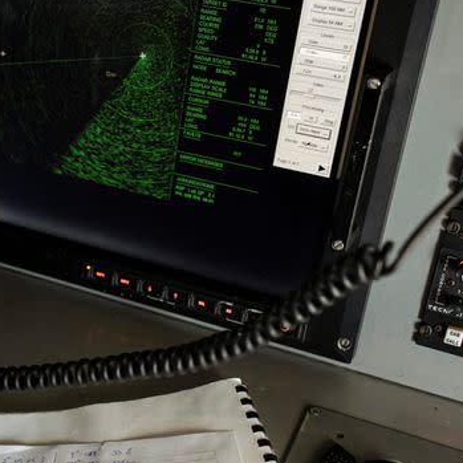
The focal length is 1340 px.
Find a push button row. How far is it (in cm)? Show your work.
Location: (169, 295)
Edge pixels: (84, 271), (255, 319)
Span in pixels = √((255 - 84)² + (319 - 271)²) = 178 px
Actual span ≈ 13.1 cm
Depth = focal length × actual span / span in pixels = 1340 × 13.1 / 178 = 98.6 cm
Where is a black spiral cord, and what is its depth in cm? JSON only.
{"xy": [129, 360], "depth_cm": 89.6}
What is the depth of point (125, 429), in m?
0.88
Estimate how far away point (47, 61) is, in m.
0.97
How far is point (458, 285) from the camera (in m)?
0.93
